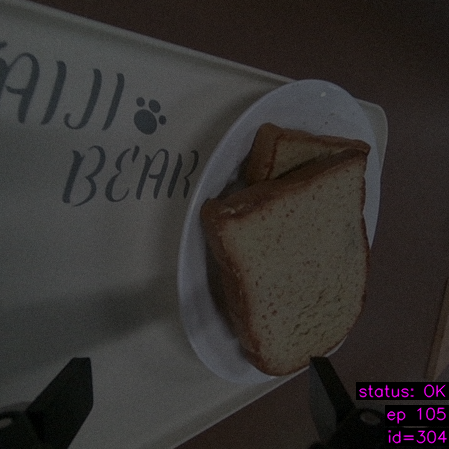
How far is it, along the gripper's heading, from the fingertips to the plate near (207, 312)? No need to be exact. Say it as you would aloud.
seven centimetres
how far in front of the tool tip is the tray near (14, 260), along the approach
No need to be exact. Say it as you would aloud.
one centimetre
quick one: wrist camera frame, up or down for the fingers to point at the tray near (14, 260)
up
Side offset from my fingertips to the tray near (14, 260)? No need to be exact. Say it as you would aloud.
nine centimetres left
